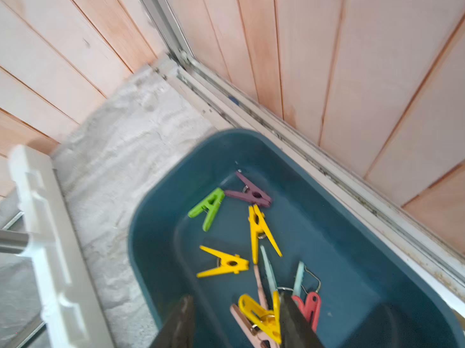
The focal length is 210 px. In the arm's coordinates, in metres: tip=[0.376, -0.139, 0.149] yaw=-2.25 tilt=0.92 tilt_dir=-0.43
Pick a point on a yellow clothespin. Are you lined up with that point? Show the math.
Yellow clothespin: at (233, 264)
Spot straight below the gripper: (278, 296)
Offset right in the picture ~ -0.045 m
Offset up in the picture ~ 0.028 m
Picture right, in the arm's axes = (cos(yaw), sin(yaw)) = (cos(-2.25), sin(-2.25)) = (-0.628, -0.778)
Picture up, in the arm's axes = (-sin(yaw), cos(yaw)) = (0.778, -0.628)
Move = offset right * picture right + offset up * picture up = -0.045 * (-0.628, -0.778) + 0.028 * (0.778, -0.628) = (0.050, 0.017) m
New position = tip + move = (0.376, -0.139) + (0.050, 0.017) = (0.426, -0.122) m
Distance to move = sqrt(0.050**2 + 0.017**2) = 0.053 m
Lined up (within 0.02 m)? 0.053 >= 0.02, so no
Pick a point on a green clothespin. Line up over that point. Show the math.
Green clothespin: at (210, 203)
Spot straight below the gripper: (278, 296)
Offset right in the picture ~ -0.075 m
Offset up in the picture ~ 0.093 m
Picture right, in the arm's axes = (cos(yaw), sin(yaw)) = (cos(-2.25), sin(-2.25)) = (-0.628, -0.778)
Picture up, in the arm's axes = (-sin(yaw), cos(yaw)) = (0.778, -0.628)
Move = offset right * picture right + offset up * picture up = -0.075 * (-0.628, -0.778) + 0.093 * (0.778, -0.628) = (0.119, 0.000) m
New position = tip + move = (0.376, -0.139) + (0.119, 0.000) = (0.495, -0.139) m
Distance to move = sqrt(0.119**2 + 0.000**2) = 0.119 m
Lined up already (within 0.02 m)? 0.119 >= 0.02, so no
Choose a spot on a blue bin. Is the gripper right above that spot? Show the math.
Blue bin: at (390, 331)
Spot straight below the gripper: (278, 296)
Offset right in the picture ~ 0.089 m
Offset up in the picture ~ -0.023 m
Picture right, in the arm's axes = (cos(yaw), sin(yaw)) = (cos(-2.25), sin(-2.25)) = (-0.628, -0.778)
Picture up, in the arm's axes = (-sin(yaw), cos(yaw)) = (0.778, -0.628)
Move = offset right * picture right + offset up * picture up = 0.089 * (-0.628, -0.778) + (-0.023) * (0.778, -0.628) = (-0.074, -0.055) m
New position = tip + move = (0.376, -0.139) + (-0.074, -0.055) = (0.302, -0.194) m
Distance to move = sqrt((-0.074)**2 + (-0.055)**2) = 0.092 m
Lined up (within 0.02 m)? 0.092 >= 0.02, so no
